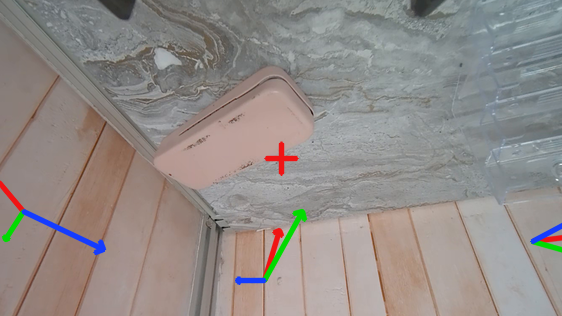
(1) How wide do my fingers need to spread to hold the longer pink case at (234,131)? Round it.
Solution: Somewhere near 7 cm.
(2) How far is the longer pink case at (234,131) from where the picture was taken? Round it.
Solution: The camera is 27 cm from the longer pink case at (234,131).
